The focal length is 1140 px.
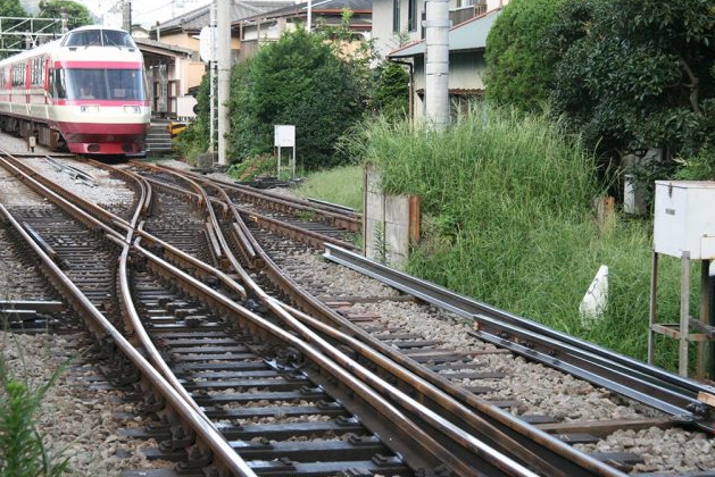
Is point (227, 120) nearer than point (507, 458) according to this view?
No

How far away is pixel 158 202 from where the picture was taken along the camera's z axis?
21.3m

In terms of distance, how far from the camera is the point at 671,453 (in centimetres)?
611

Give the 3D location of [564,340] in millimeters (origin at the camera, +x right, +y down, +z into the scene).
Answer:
(1544, 760, 8551)

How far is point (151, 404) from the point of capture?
701cm

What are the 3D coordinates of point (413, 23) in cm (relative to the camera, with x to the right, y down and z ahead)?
(171, -661, 3522)

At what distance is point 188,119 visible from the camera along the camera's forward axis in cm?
4629

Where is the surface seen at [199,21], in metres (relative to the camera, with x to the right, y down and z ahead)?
(-8.07, -11.12, 58.44)

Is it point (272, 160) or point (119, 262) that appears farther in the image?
point (272, 160)

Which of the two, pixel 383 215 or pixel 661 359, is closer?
pixel 661 359

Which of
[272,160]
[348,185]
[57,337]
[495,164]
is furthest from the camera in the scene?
[272,160]

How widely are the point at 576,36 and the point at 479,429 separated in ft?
32.7

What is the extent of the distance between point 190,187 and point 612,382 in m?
17.7

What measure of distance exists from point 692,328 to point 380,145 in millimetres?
6238

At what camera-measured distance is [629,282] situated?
31.9 ft

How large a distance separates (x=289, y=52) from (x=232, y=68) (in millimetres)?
6175

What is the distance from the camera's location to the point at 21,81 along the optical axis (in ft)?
123

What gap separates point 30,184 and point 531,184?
48.9 ft

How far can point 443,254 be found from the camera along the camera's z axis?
12.2 m

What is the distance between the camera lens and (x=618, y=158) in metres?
14.1

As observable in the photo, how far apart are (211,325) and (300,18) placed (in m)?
36.5

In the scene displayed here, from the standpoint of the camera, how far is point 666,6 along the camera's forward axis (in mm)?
12297

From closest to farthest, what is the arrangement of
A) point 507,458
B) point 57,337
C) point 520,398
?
point 507,458 < point 520,398 < point 57,337
